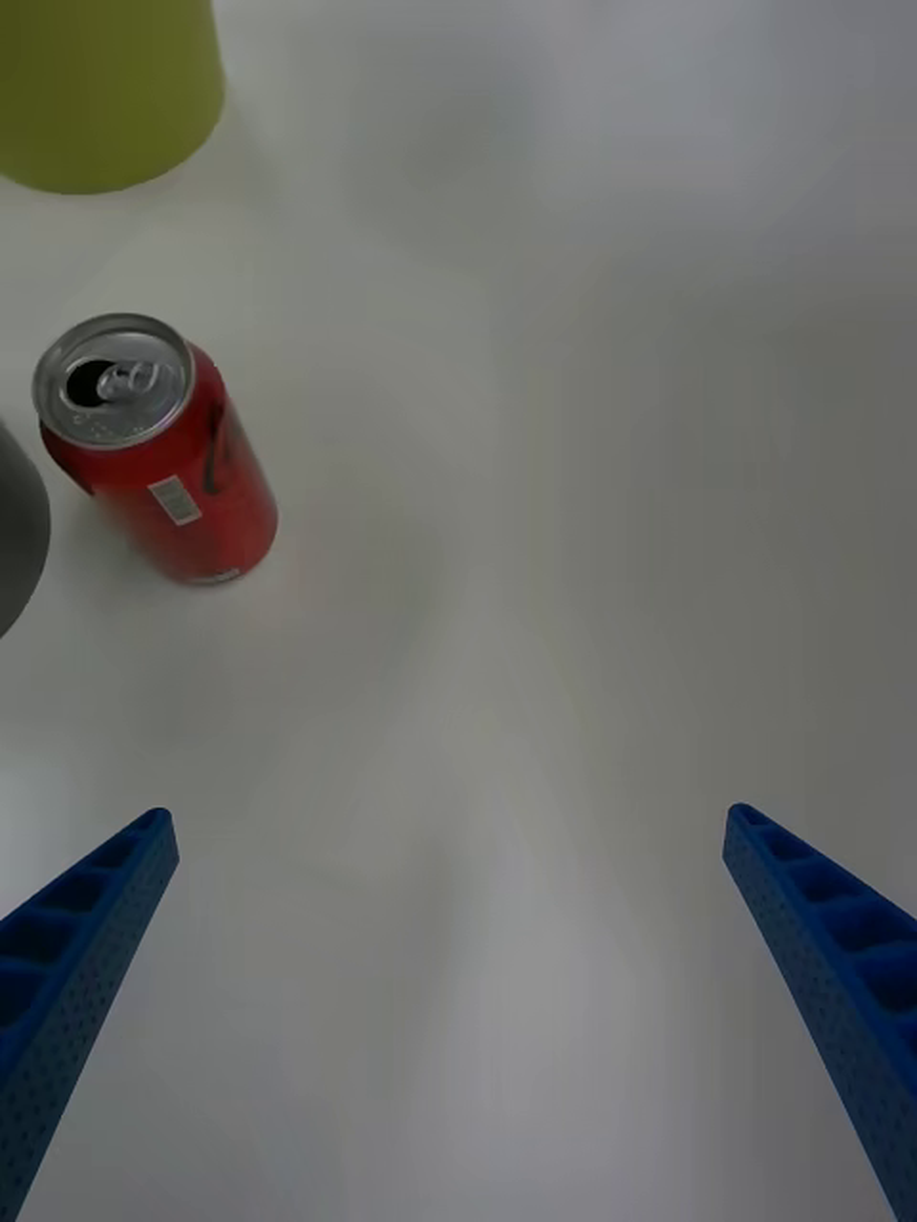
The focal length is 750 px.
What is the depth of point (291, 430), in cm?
38.5
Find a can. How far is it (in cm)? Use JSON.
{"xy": [138, 417], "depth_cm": 24.9}
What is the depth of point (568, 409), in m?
0.394
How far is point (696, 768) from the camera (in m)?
0.332
